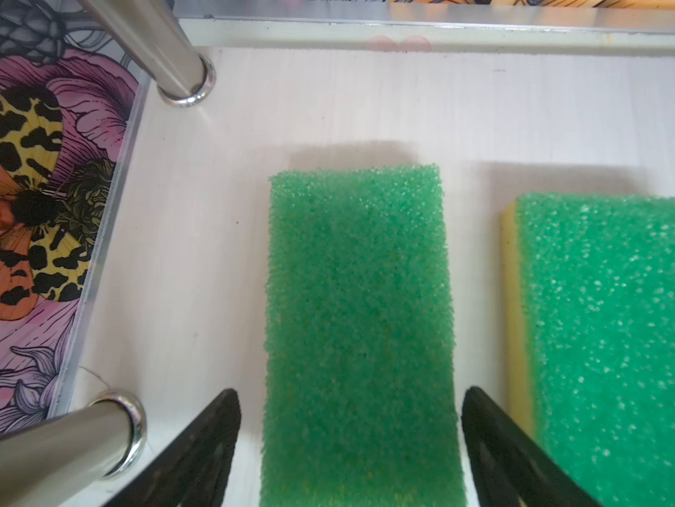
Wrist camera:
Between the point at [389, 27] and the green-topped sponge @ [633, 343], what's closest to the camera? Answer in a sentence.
Comparing the point at [389, 27] and the green-topped sponge @ [633, 343], the smaller distance from the camera belongs to the green-topped sponge @ [633, 343].
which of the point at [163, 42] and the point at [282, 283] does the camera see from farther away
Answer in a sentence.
Of the pair the point at [163, 42] and the point at [282, 283], the one farther out is the point at [163, 42].
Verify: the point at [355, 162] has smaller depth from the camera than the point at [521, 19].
Yes
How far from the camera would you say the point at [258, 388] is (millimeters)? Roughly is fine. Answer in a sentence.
Measured from the camera, the point at [258, 388] is 121 mm away.
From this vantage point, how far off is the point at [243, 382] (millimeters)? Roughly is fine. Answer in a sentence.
The point at [243, 382] is at a depth of 123 mm.
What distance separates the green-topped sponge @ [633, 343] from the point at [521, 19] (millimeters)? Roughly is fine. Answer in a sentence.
Measured in 3D, the distance from the green-topped sponge @ [633, 343] to the point at [521, 19] is 270 mm.
